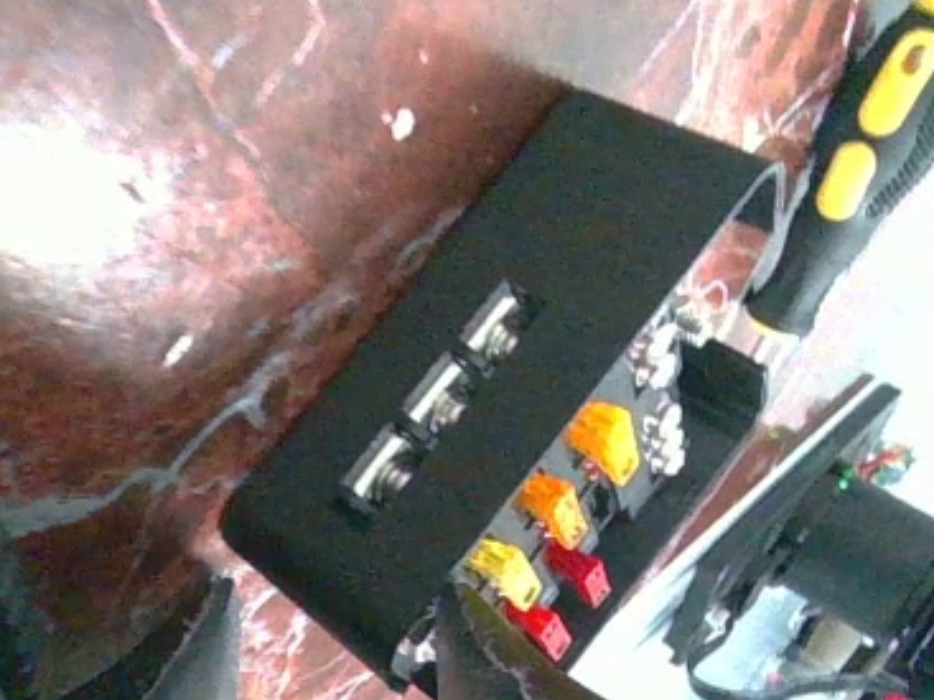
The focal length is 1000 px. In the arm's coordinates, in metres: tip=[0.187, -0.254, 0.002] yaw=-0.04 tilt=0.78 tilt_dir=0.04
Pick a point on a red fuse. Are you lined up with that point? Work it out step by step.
Red fuse: pixel (576, 568)
Going straight down, the gripper lands at: (261, 561)
Offset right in the picture: about 0.044 m
Offset up in the picture: about -0.013 m
Picture right, in the arm's axes = (cos(yaw), sin(yaw)) = (cos(-0.04), sin(-0.04)) = (0.999, -0.040)
Picture up, in the arm's axes = (-sin(yaw), cos(yaw)) = (0.040, 0.999)
Move = offset right * picture right + offset up * picture up = 0.044 * (0.999, -0.040) + (-0.013) * (0.040, 0.999) = (0.043, -0.015) m
Target = tip + move = (0.187, -0.254) + (0.043, -0.015) = (0.230, -0.269) m
Length of the move = sqrt(0.043^2 + (-0.015)^2) = 0.046 m
Lined up (within 0.02 m)? 0.046 >= 0.02, so no
